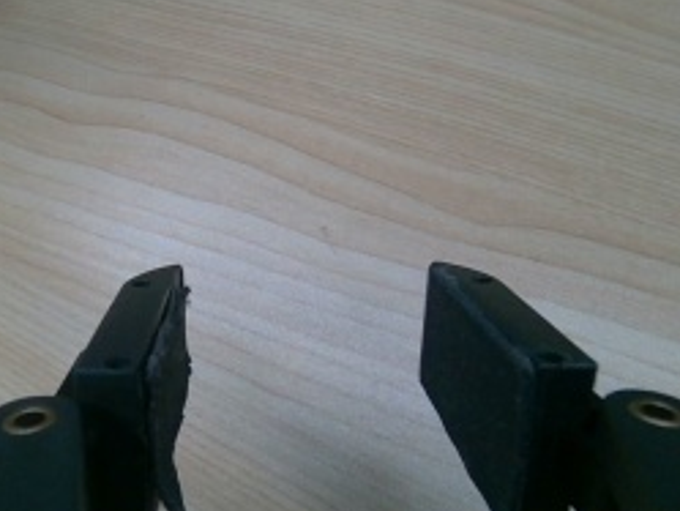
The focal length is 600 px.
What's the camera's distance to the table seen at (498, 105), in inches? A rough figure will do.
8 in from the camera.
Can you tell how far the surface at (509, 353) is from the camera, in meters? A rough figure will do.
Depth: 0.08 m.
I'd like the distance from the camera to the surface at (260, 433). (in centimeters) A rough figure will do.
Somewhere near 13 cm.
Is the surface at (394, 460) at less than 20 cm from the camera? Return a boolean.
True
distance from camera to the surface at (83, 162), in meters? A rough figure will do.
It's 0.18 m away.
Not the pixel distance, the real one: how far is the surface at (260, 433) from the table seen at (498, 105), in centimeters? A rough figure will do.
~12 cm
